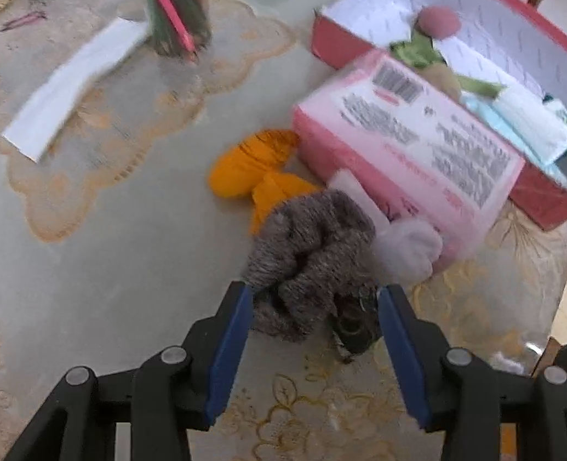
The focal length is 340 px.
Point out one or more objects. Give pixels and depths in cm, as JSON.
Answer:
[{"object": "pink packet", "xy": [410, 138], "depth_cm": 19.1}, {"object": "white paper strip", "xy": [75, 89], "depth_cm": 23.9}]

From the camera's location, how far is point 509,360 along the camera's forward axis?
0.625 ft

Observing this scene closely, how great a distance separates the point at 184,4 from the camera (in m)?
0.232

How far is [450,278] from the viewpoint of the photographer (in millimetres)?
212

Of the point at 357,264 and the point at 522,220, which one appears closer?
the point at 357,264

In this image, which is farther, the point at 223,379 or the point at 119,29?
the point at 119,29

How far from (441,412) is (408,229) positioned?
11.0 centimetres

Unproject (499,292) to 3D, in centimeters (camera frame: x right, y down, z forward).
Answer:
(15.8, 4.9, 20.8)

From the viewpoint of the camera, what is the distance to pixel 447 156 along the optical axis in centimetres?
17.9

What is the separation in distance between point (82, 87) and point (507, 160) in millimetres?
345

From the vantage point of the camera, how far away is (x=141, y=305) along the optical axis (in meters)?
0.199

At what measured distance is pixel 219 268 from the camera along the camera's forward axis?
0.210 meters

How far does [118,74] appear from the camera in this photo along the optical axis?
0.879 ft

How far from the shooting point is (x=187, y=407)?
0.223 feet

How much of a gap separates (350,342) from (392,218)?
0.251 ft

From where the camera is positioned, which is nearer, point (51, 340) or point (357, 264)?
point (357, 264)

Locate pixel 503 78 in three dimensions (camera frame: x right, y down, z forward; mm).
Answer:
(240, -165, 284)

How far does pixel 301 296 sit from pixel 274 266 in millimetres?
18
